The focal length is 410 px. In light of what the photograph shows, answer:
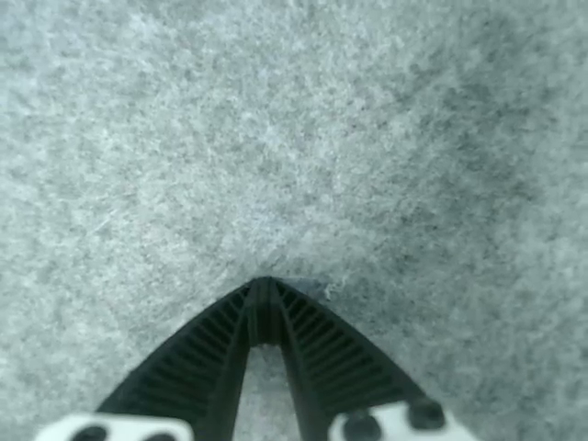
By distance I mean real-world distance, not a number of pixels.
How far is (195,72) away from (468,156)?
89mm

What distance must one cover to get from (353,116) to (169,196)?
6.3 cm

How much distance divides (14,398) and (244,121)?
122 mm

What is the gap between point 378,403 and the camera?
0.267 ft

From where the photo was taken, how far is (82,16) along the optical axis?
119mm

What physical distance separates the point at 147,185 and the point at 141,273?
0.03 metres

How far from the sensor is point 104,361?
14.1cm

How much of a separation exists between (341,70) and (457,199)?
0.06 metres

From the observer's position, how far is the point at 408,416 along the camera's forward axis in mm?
75

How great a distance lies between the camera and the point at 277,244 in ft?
0.45

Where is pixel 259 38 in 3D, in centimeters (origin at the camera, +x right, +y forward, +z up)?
(-1.0, 12.7, 5.6)

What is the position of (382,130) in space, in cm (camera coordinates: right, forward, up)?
(2.9, 13.1, 2.9)

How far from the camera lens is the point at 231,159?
0.13 meters

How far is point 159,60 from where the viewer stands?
12.3 cm

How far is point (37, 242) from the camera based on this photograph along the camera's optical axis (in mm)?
131

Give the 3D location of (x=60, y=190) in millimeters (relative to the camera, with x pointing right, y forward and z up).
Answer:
(-72, 129, 10)

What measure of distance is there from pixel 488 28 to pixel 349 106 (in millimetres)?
48

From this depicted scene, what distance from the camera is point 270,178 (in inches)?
5.19
